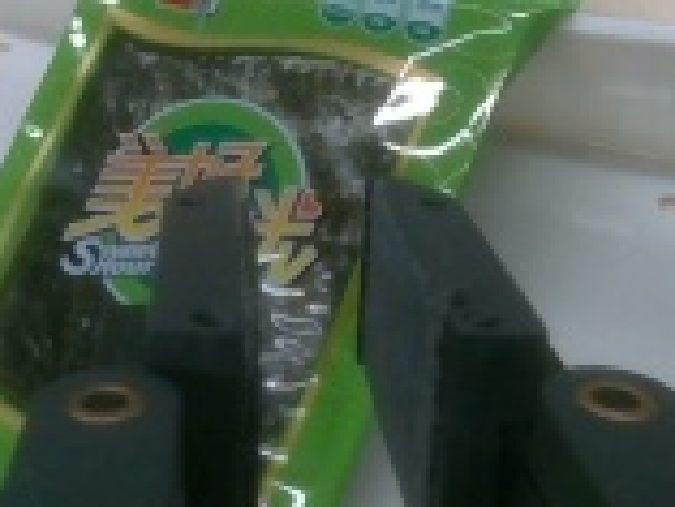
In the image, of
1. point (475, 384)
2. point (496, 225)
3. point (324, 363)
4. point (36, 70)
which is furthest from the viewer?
point (36, 70)

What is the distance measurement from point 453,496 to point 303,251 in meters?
0.11

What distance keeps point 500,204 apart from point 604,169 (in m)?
0.02

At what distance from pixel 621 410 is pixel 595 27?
13.8cm

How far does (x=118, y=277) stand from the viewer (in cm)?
20.1

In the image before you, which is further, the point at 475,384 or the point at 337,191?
the point at 337,191

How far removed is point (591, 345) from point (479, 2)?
0.243 ft

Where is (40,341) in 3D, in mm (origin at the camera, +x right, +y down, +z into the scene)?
(-65, 19, 201)

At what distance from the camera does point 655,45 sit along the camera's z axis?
0.629 feet

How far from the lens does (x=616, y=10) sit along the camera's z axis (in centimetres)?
24.7

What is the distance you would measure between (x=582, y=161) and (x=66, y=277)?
0.396 ft

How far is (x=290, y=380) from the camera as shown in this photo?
0.599 feet

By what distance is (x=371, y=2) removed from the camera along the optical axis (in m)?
0.20

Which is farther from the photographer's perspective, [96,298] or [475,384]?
[96,298]

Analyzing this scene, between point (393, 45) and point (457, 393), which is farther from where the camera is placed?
point (393, 45)

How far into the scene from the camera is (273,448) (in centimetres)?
17.9

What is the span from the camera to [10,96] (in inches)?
10.81

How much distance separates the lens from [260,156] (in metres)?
0.20

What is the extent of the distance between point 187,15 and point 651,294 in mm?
118

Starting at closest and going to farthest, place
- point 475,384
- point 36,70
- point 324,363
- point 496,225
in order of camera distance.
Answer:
1. point 475,384
2. point 324,363
3. point 496,225
4. point 36,70

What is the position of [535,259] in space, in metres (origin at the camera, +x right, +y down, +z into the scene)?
(0.043, 0.001, 0.213)

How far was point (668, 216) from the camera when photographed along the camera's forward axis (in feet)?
0.70

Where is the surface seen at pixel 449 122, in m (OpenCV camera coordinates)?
(0.022, -0.026, 0.189)
